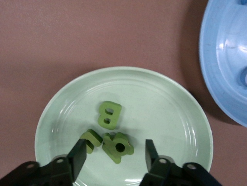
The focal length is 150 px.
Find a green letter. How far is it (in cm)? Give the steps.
Pixel: (118, 146)
Endpoints: (108, 133), (123, 155)
Span in pixels = √((123 - 108)² + (155 - 133)²) = 27 px
True span ≈ 3.1 cm
Distance from the camera = focal length · true span / span in pixels = 150 · 3.1 / 27 = 17.2 cm
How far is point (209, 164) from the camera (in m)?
0.164
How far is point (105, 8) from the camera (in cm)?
15.7
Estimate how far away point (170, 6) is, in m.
0.156
